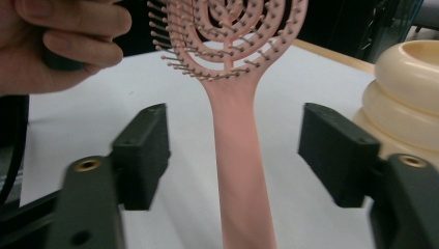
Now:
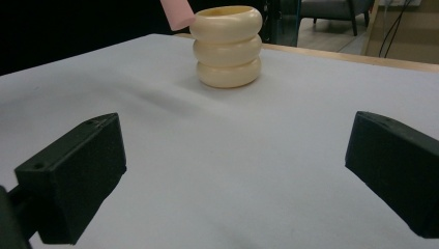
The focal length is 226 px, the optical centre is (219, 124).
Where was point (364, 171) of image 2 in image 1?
on the gripper
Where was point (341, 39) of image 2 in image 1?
out of view
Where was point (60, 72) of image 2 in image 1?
[156, 71]
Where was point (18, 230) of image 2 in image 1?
on the gripper
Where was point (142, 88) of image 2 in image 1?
[265, 132]
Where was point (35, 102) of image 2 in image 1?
[130, 117]
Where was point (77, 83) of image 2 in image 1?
[176, 96]
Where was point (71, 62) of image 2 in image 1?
[167, 59]
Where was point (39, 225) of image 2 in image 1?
on the gripper
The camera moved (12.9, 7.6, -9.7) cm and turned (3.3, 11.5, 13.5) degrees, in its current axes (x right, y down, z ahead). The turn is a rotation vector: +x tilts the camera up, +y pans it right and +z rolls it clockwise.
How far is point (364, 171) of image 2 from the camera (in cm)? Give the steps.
Same point in image 1: it moves with the camera, so can't triangulate
Estimated depth: about 8.3 cm
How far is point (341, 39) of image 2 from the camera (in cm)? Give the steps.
Same point in image 1: out of view, so can't triangulate
Estimated depth: about 276.6 cm
